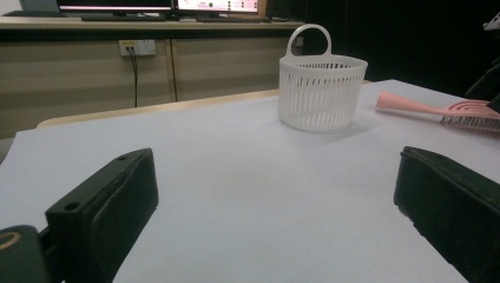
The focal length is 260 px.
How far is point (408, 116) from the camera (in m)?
0.449
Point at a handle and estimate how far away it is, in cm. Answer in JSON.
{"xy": [311, 26], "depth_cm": 38.4}
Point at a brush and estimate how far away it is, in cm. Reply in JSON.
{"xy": [467, 114], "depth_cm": 38.6}
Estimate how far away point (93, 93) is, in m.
1.300
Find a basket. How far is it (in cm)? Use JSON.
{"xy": [320, 78], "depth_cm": 33.4}
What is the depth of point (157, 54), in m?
1.359
